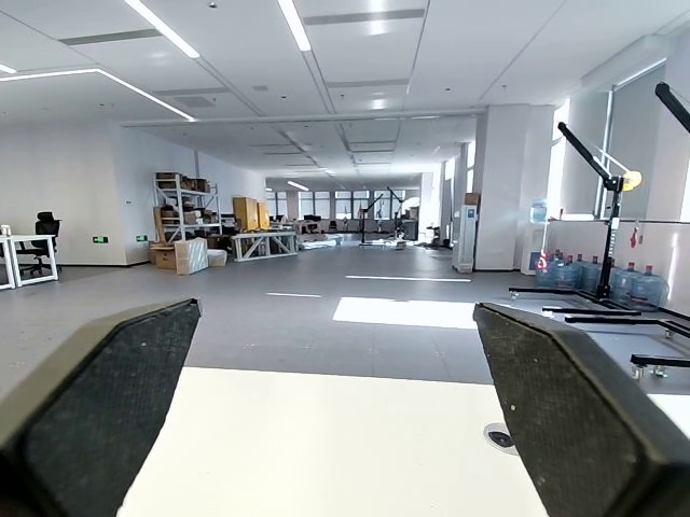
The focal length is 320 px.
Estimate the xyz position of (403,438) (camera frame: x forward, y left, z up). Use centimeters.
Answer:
(39.8, -7.2, -19.1)

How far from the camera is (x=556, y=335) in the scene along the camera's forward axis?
64 millimetres

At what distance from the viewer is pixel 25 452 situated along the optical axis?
4.3 centimetres

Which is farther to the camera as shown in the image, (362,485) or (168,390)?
(362,485)

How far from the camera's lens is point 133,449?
0.069 metres

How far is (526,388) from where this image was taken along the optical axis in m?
0.072

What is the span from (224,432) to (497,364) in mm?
414

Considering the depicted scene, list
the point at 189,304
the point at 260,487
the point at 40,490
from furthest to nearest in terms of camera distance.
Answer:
the point at 260,487 > the point at 189,304 > the point at 40,490

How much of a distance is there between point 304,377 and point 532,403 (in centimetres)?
50.7

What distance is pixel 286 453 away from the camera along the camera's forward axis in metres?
0.374

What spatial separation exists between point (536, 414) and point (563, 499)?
1.5cm

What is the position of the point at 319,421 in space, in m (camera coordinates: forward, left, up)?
(0.431, 0.033, -0.184)

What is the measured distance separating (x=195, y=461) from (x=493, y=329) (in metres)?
0.394

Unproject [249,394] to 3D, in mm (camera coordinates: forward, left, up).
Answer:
(498, 145, -172)

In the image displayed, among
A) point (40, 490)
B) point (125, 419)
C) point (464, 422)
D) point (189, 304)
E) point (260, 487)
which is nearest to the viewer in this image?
point (40, 490)

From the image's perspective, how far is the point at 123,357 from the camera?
6.5 centimetres

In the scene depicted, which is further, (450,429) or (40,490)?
(450,429)

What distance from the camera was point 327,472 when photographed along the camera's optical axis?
348mm

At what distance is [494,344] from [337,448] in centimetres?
34.9

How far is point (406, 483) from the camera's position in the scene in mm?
332

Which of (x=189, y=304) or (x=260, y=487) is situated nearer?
(x=189, y=304)

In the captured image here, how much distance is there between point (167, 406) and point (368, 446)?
1.152 feet

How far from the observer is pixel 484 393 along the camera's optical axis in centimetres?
49.7
